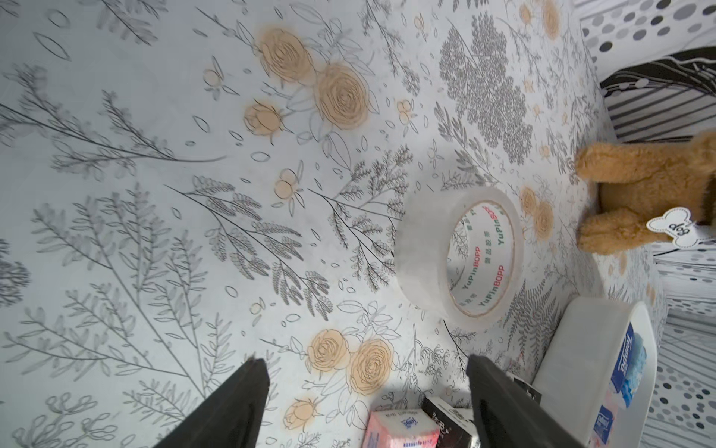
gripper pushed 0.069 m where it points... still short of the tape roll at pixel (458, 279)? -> Yep
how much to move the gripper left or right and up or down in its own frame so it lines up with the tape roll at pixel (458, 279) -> Right by 0.089 m / down by 0.059 m
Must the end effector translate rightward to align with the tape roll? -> Yep
